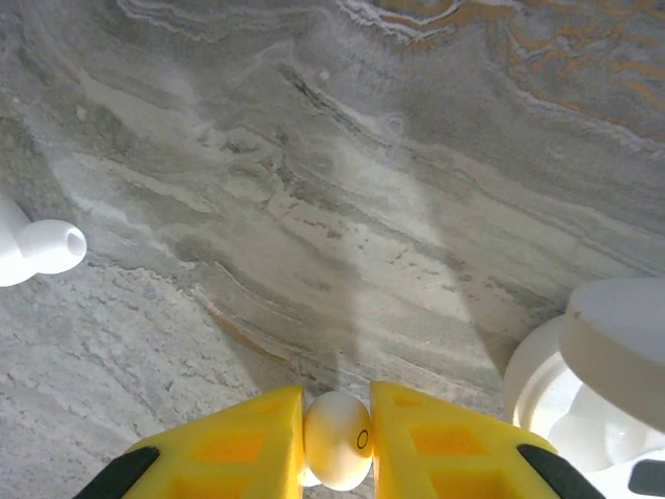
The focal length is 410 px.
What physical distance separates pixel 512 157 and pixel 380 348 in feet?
0.166

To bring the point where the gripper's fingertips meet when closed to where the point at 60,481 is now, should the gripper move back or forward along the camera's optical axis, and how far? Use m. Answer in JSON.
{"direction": "forward", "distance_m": 0.024}

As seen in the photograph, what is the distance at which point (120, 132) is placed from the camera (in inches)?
3.44

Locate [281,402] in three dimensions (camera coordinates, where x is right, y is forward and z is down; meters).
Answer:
(-0.010, 0.080, 0.030)

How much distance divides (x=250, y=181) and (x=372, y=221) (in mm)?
28

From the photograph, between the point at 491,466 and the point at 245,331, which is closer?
the point at 491,466

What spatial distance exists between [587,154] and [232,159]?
7.2 centimetres

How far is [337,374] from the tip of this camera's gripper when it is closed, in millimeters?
7

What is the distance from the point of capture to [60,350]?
10.5 centimetres

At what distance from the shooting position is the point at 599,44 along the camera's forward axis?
0.242 feet

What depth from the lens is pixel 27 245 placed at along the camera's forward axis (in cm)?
8.5

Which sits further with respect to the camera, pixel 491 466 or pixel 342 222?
pixel 342 222

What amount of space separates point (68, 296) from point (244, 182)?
0.055 metres

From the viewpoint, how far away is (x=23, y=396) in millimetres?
110

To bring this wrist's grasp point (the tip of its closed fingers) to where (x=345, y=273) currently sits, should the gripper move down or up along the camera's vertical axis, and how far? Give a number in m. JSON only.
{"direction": "up", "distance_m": 0.030}

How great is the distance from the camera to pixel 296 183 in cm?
8.6

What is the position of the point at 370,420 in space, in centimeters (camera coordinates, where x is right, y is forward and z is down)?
(0.8, 9.0, 3.8)

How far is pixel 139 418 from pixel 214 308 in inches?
1.61

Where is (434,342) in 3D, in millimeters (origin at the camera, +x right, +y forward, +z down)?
(23, 93, 21)

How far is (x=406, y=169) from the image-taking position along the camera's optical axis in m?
0.083

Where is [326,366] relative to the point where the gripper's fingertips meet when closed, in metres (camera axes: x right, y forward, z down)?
(-0.003, 0.004, -0.007)

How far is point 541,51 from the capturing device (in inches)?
2.95

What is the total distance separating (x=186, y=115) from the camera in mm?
85

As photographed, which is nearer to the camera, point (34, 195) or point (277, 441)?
point (277, 441)

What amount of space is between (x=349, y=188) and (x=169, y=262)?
45mm
